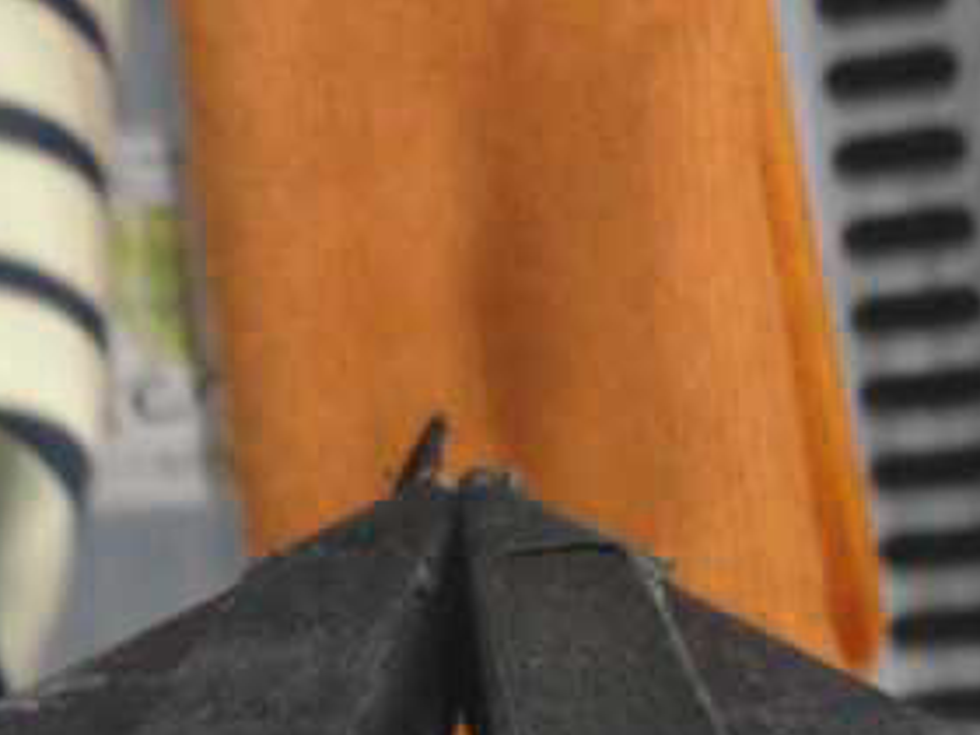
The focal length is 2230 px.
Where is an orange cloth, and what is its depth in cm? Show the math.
Pixel: (488, 131)
Edge pixels: (209, 268), (801, 163)
Size in the image = sqrt((801 - 209)^2 + (268 - 163)^2) = 601 px
Real size ≈ 7.9 cm
Distance from the camera = focal length * real size / size in the image = 2230 * 7.9 / 601 = 29.3 cm
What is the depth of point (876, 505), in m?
0.386
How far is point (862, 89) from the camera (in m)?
0.392
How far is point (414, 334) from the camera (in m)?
0.283
